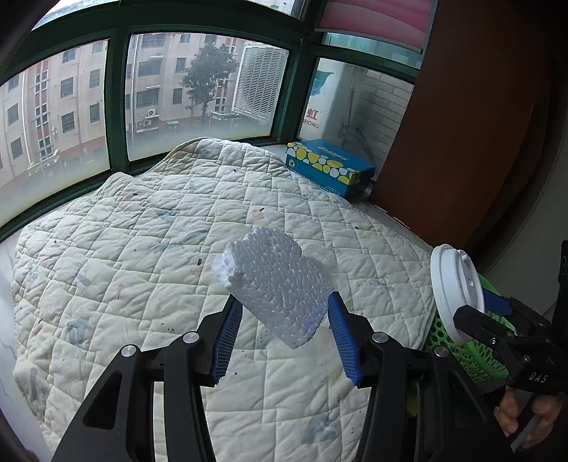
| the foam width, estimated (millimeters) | 61 |
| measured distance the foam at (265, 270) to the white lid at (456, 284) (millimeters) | 138 |
